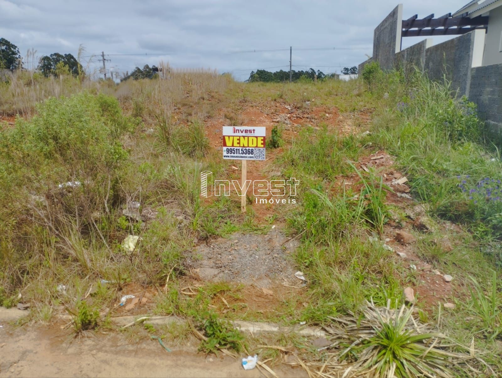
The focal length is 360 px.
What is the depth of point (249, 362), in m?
2.312
